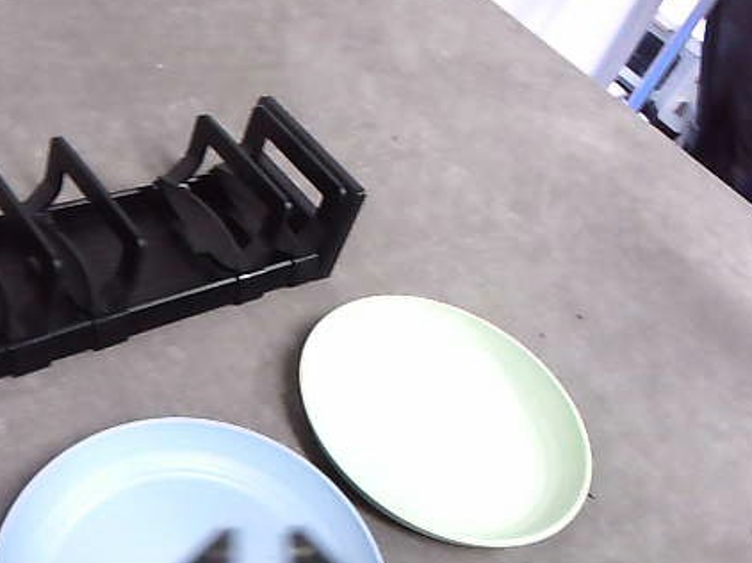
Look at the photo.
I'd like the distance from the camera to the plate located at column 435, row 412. about 54.6 cm
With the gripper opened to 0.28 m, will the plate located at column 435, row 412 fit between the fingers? yes
